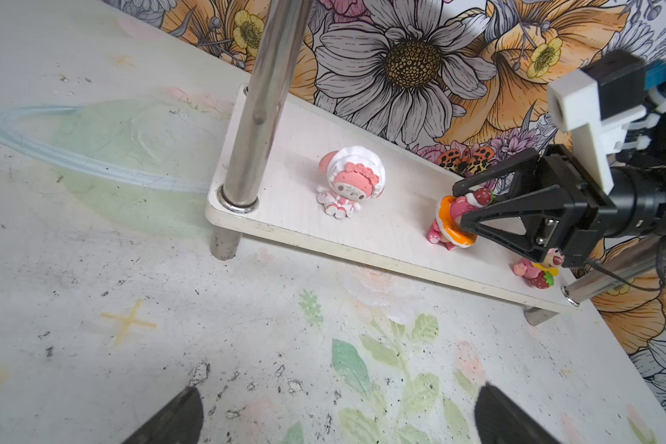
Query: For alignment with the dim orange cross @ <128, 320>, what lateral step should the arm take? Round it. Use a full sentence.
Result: To be in line with the dim orange cross @ <128, 320>, the fingertips should slide 6 inches left.
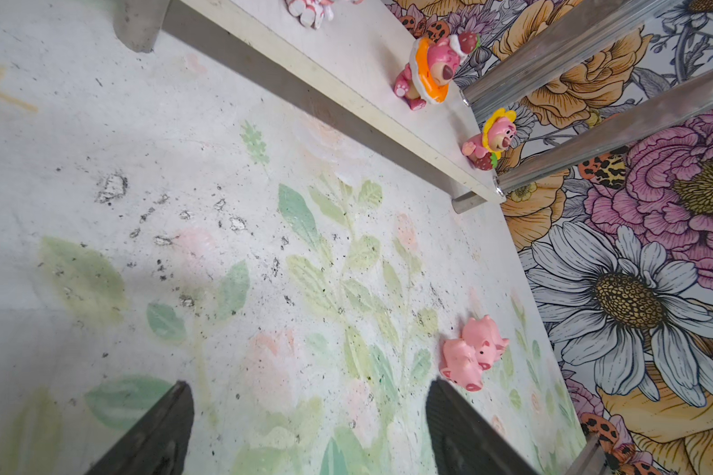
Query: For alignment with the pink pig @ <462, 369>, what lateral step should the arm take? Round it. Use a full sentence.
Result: To be in line with the pink pig @ <462, 369>, the fingertips should slide 6 inches right.
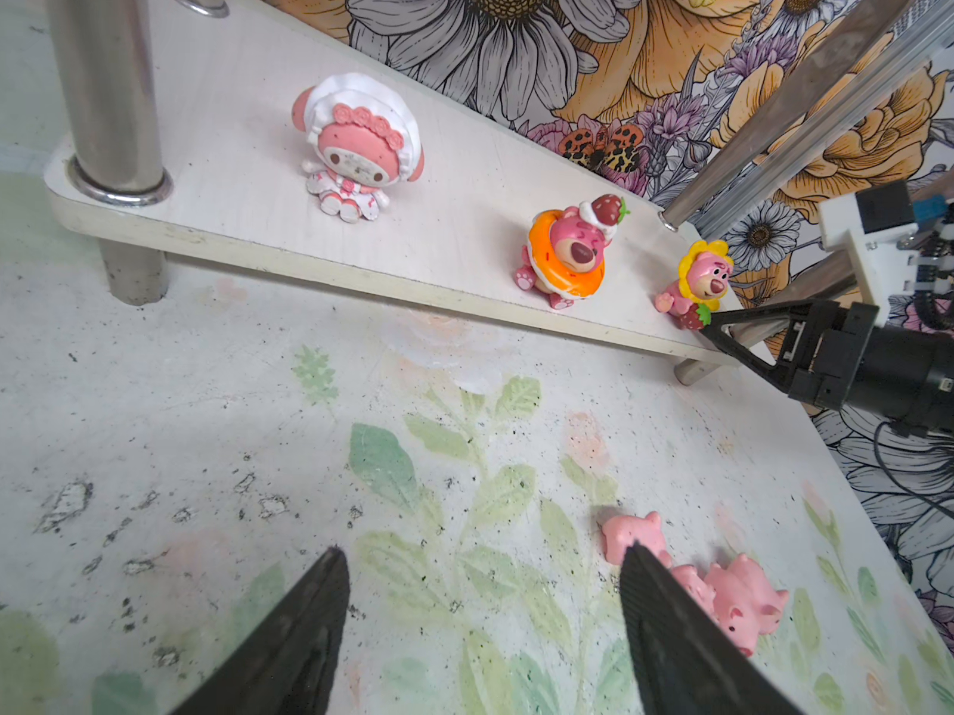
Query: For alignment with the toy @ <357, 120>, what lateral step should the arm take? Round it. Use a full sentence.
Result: To be in line with the toy @ <357, 120>, the fingertips should slide 2 inches left.
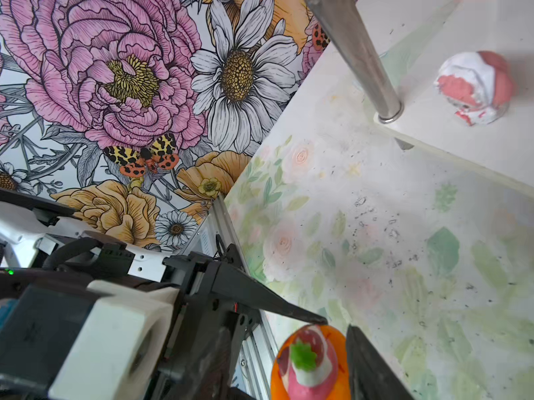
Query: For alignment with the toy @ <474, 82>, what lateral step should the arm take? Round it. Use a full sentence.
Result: To be in line with the toy @ <474, 82>, the fingertips should slide 6 inches right.
